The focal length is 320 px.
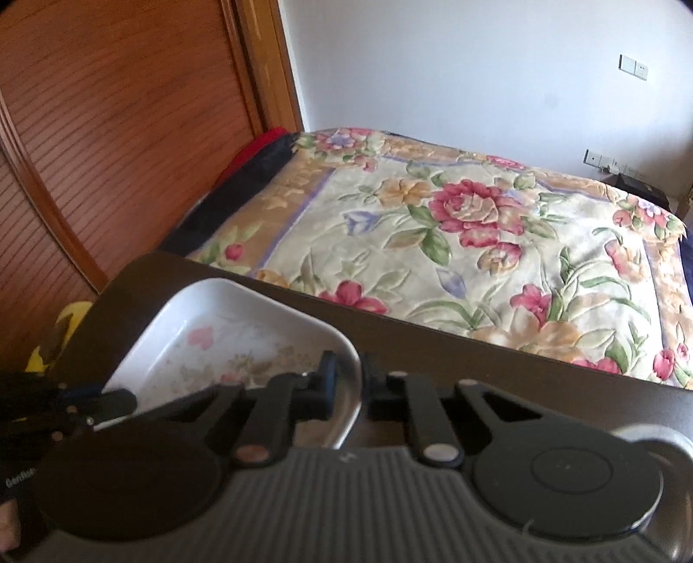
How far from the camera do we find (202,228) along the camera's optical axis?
0.699m

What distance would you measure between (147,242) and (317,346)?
73.9cm

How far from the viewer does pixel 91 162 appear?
0.465m

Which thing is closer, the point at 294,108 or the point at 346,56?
the point at 346,56

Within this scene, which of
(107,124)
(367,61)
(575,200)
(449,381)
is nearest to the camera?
(449,381)

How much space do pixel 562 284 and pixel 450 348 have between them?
1.891ft

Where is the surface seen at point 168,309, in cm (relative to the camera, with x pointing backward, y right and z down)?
(-16.5, -10.8, 1.5)

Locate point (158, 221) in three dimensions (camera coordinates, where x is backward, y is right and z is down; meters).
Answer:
(-0.694, -0.493, -0.158)

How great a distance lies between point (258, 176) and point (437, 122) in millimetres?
1151

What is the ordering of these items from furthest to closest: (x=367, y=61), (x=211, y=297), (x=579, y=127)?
(x=367, y=61)
(x=579, y=127)
(x=211, y=297)

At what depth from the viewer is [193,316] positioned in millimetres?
175

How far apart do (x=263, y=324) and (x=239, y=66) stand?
2.996 ft

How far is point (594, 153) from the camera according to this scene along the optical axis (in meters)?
1.179

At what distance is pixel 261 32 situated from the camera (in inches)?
48.21

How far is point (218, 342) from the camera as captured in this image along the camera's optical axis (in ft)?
0.543

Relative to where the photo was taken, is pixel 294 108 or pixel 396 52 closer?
pixel 396 52

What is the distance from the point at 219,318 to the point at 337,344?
0.077m

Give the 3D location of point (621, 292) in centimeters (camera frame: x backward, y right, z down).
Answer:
(-52.9, 60.8, 1.8)

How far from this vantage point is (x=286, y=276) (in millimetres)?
654

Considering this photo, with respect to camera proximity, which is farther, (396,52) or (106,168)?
(396,52)

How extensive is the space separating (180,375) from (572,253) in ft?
2.571

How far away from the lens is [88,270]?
522 millimetres

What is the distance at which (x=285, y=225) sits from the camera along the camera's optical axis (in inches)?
29.08
